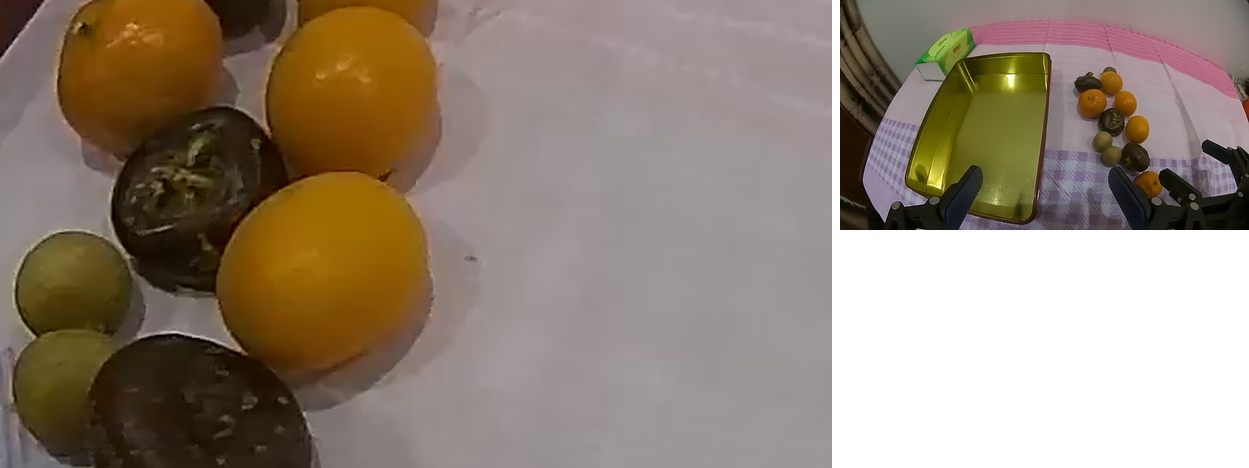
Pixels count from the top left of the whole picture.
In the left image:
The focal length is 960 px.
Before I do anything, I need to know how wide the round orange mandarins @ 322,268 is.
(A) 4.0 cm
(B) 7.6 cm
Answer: A
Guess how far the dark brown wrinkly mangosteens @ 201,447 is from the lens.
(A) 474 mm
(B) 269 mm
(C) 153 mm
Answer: C
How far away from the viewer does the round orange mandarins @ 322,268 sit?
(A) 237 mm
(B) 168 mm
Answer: B
